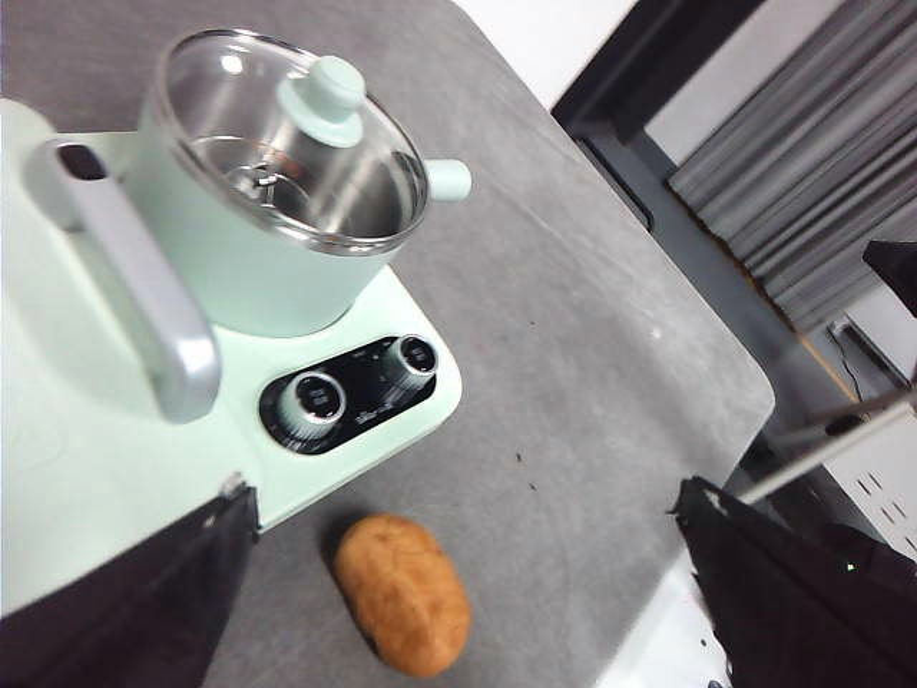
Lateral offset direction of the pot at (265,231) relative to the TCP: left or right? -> Hmm, left.
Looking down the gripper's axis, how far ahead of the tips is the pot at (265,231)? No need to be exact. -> Estimated 0.21 m.
